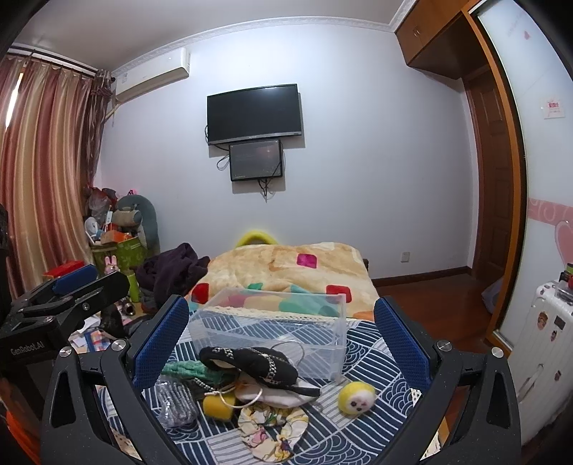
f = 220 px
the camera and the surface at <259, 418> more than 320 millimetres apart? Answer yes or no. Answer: No
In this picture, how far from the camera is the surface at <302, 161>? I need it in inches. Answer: Maybe 63.1 inches.
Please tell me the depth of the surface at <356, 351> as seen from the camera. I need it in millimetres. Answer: I'd estimate 329 millimetres.
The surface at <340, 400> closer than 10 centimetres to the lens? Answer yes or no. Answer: No
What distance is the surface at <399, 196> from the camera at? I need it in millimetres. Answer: I'd say 1607 millimetres.
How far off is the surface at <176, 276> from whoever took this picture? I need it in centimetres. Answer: The surface at <176, 276> sits about 82.5 centimetres away.
